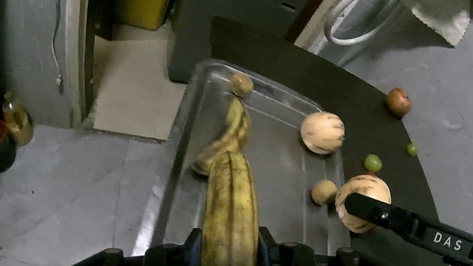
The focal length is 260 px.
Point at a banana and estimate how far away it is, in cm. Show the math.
Pixel: (229, 235)
Opposite edges: (203, 226), (257, 227)
Apparent size = √((257 - 203)² + (227 - 226)²) = 54 px
True size ≈ 2.9 cm
Depth = focal length · true size / apparent size = 260 · 2.9 / 54 = 14.0 cm
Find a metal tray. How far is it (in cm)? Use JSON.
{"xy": [286, 170], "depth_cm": 28.5}
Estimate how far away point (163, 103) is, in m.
1.215
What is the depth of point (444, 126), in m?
0.413
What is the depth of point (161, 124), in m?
1.155
